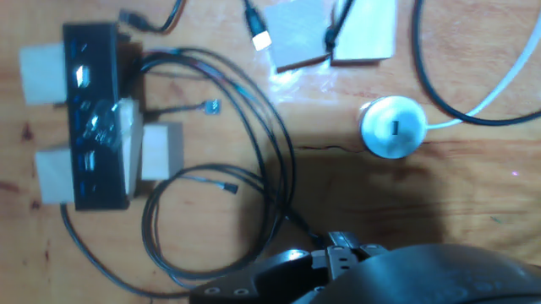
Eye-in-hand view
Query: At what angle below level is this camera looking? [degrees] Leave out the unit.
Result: 80
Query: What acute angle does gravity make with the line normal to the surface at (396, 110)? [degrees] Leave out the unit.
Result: 5
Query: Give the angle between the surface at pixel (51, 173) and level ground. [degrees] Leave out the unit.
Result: 3
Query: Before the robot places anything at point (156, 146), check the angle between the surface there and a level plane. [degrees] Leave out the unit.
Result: 1
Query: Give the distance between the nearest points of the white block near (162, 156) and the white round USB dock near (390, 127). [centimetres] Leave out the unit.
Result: 17
